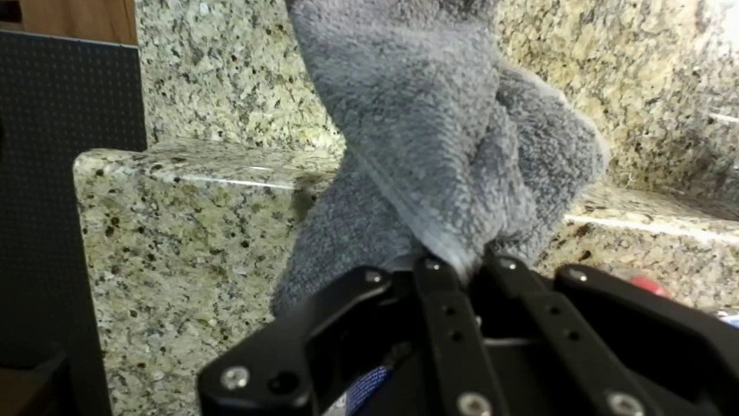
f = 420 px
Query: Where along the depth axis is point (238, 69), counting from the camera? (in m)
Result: 0.400 metres.
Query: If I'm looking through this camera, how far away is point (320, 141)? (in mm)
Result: 428 millimetres.
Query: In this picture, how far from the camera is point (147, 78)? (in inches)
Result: 15.9 inches.
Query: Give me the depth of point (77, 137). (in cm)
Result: 127.6 centimetres.
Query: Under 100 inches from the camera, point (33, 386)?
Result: Yes.
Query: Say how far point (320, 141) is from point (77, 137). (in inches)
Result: 47.2 inches.
